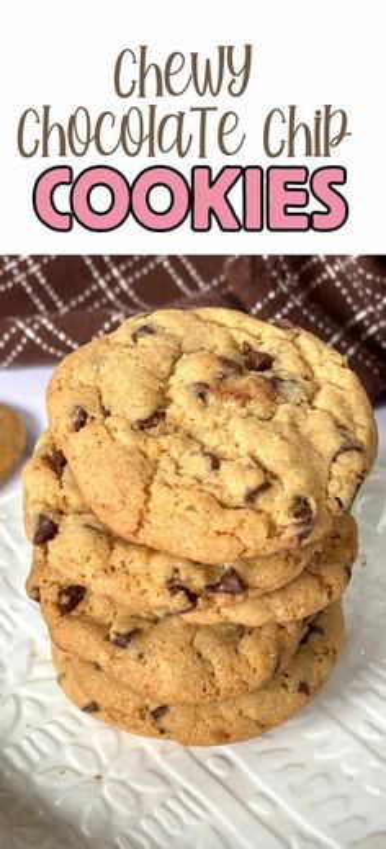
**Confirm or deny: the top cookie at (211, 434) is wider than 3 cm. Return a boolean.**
true

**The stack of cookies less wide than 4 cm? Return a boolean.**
false

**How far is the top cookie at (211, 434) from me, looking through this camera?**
around 43.3 cm

